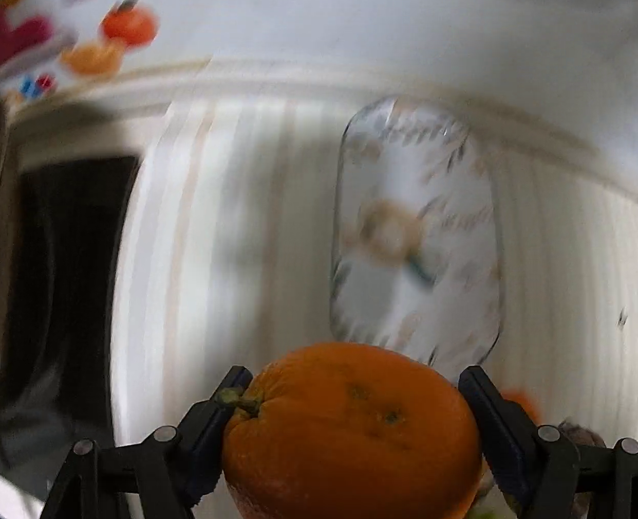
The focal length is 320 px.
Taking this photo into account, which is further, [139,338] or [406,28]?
[139,338]

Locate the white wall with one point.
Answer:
(404, 12)

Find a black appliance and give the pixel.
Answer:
(65, 264)

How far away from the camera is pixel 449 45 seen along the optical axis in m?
0.221

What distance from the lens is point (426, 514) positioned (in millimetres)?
55

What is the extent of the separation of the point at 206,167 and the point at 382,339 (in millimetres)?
237

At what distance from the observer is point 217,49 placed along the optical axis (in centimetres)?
24.1

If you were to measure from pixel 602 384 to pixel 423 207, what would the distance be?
369 mm

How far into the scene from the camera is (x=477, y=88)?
0.266 metres

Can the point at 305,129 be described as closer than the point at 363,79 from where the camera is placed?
No

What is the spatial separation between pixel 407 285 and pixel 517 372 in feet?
0.535

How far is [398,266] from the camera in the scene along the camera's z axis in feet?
0.925

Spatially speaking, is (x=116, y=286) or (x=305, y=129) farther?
(x=305, y=129)

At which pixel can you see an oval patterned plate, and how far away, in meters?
(417, 253), 0.288 meters

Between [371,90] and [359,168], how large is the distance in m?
0.093

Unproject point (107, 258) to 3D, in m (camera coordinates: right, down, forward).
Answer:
(-0.210, -0.005, 0.259)

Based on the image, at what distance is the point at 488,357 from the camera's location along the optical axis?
0.275 meters

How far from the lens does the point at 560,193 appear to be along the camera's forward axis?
1.137ft

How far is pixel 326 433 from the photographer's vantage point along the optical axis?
0.219 ft

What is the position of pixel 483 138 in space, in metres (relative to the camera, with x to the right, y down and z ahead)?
(0.197, -0.154, 0.328)
